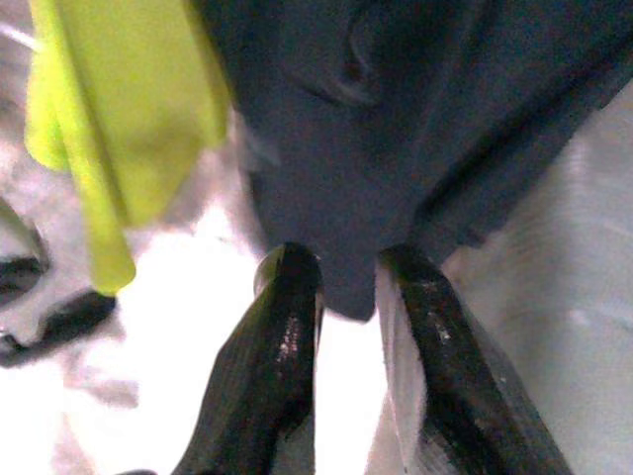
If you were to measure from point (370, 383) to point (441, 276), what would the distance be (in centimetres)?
72.6

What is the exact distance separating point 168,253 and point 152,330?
145 mm

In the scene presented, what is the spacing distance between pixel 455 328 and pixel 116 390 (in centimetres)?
72.5

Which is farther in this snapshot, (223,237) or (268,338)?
(223,237)

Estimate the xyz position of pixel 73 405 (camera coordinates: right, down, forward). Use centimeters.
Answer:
(-38.5, 27.2, 63.0)

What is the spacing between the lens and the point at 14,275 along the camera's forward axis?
37.2cm

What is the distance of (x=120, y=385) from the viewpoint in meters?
0.655

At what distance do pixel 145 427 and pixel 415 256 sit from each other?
70.3cm

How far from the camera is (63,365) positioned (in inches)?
25.47

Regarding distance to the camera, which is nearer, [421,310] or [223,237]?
[421,310]

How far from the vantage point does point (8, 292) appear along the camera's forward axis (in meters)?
0.379

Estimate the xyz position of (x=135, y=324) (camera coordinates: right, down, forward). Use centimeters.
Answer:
(-31.7, 15.9, 69.7)

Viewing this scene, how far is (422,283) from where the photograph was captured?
0.073m

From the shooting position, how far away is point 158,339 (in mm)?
696

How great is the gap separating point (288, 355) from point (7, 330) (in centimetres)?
74.1

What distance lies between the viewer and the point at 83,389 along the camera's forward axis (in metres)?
0.641

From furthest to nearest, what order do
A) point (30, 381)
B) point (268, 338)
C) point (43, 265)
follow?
point (30, 381)
point (43, 265)
point (268, 338)

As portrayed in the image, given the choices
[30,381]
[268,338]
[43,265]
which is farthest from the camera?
[30,381]

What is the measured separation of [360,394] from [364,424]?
50mm

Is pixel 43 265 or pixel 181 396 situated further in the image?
pixel 181 396

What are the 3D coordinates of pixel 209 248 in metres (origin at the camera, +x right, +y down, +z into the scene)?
(-0.210, 0.030, 0.787)

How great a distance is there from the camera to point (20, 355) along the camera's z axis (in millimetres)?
608

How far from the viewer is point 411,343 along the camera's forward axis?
6.5cm
